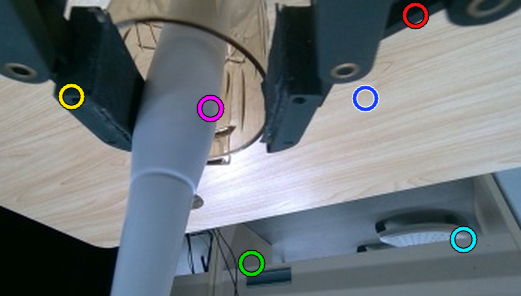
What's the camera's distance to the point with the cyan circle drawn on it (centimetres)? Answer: 117.5cm
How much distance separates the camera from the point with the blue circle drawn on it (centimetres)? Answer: 26.4cm
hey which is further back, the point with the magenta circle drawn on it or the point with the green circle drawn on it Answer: the point with the green circle drawn on it
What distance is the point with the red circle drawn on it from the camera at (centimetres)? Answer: 6.4cm
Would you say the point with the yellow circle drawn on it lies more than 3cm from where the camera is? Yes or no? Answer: yes
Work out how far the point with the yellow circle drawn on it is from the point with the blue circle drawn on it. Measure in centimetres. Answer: 23.4cm
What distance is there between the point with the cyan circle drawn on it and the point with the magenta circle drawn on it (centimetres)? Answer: 133.7cm
